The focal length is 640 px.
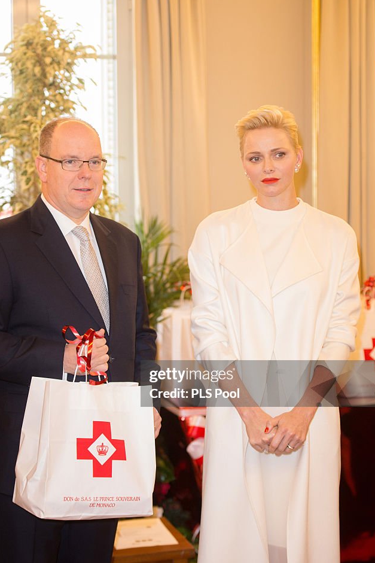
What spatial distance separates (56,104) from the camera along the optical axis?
394 centimetres

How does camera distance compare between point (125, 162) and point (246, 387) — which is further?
point (125, 162)

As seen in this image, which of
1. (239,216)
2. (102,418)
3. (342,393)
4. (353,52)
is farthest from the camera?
(353,52)

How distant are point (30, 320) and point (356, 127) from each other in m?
3.12

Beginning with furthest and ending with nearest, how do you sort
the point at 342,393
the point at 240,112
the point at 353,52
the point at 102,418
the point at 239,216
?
the point at 240,112 → the point at 353,52 → the point at 342,393 → the point at 239,216 → the point at 102,418

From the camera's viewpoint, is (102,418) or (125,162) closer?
(102,418)

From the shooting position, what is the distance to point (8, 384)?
1784 millimetres

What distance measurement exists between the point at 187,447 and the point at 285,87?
3202mm

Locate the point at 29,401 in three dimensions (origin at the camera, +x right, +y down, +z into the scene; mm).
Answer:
(-399, 304, 1608)

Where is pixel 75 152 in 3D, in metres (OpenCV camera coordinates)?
(-0.33, -0.37, 1.84)

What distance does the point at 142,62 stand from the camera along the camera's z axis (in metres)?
4.70

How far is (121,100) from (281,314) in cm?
342

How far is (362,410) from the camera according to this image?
2.77 metres

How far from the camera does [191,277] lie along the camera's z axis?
2.04 meters

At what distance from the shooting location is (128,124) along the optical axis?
4.90 m

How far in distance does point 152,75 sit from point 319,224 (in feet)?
10.1

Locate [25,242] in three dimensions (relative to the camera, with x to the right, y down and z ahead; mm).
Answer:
(-456, -109, 1787)

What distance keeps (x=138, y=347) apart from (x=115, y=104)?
329cm

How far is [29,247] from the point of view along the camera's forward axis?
1.78 metres

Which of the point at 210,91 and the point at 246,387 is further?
the point at 210,91

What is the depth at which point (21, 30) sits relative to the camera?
4.24 metres

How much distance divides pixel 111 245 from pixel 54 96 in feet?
7.48

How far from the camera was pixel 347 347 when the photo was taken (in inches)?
74.5
